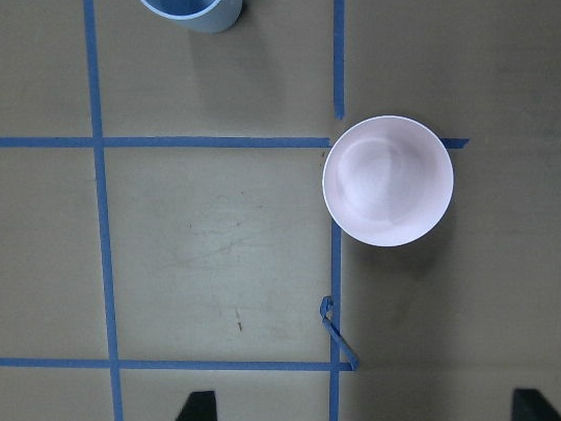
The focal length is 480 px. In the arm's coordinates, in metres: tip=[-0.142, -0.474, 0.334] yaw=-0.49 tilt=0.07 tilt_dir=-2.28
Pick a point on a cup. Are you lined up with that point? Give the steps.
Cup: pixel (193, 1)
Where the gripper would land: (347, 230)
Offset right in the image ≈ -0.143 m
Offset up in the image ≈ 0.214 m
Image right, in the arm's axes = (cos(yaw), sin(yaw)) = (cos(-0.49), sin(-0.49)) = (0.882, -0.471)
Image up, in the arm's axes = (-sin(yaw), cos(yaw)) = (0.471, 0.882)
Move = offset right × image right + offset up × image up = -0.143 × (0.882, -0.471) + 0.214 × (0.471, 0.882) = (-0.025, 0.256) m
Target = tip + move = (-0.142, -0.474) + (-0.025, 0.256) = (-0.167, -0.218) m
Length of the move = √((-0.025)² + 0.256²) = 0.257 m
Lined up (within 0.02 m)? 0.257 ≥ 0.02, so no
